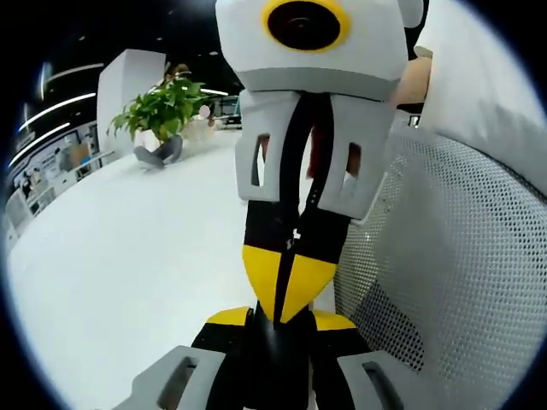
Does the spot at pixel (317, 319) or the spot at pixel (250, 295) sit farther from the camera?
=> the spot at pixel (250, 295)
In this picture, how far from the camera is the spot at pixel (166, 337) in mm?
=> 94 millimeters
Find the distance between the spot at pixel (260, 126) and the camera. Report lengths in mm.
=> 87 millimeters
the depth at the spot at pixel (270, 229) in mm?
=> 95 millimeters
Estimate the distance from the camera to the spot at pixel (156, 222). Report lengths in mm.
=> 214 millimeters
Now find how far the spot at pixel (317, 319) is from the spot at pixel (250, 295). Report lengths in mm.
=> 68 millimeters
